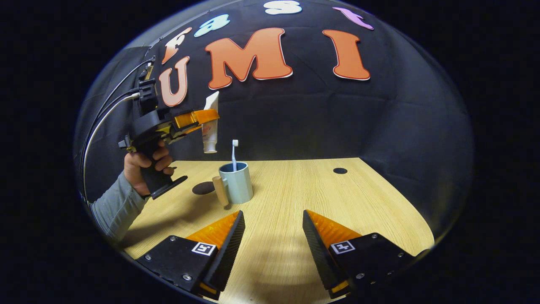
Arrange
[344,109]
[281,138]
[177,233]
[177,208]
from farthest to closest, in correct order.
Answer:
[281,138], [344,109], [177,208], [177,233]

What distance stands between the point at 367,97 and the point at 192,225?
74.8 centimetres

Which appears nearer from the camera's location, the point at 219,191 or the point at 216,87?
the point at 219,191

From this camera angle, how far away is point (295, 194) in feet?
1.181

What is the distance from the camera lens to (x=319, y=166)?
1.676ft

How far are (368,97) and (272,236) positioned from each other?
61.5 cm

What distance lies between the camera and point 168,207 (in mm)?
300

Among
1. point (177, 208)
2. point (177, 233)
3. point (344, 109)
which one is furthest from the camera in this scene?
point (344, 109)

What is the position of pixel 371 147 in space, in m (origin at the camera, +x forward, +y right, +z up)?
(0.486, 0.454, 0.040)

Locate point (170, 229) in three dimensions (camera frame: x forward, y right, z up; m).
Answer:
(0.213, -0.248, -0.208)

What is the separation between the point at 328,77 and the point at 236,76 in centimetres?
36.6

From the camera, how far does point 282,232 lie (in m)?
0.229

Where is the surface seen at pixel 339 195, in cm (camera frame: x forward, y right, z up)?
(31.9, 18.7, -12.4)

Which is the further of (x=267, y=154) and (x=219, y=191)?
(x=267, y=154)

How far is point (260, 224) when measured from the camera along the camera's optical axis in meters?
0.256

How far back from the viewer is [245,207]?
319 mm

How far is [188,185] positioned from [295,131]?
496mm

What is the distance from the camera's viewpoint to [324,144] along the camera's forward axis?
0.540 metres

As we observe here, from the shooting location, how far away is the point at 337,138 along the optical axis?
1.686 ft

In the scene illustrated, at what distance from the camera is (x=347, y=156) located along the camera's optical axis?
0.546 meters

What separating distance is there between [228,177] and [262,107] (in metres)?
0.351

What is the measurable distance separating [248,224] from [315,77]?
0.566 m

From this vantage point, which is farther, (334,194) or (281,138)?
(281,138)
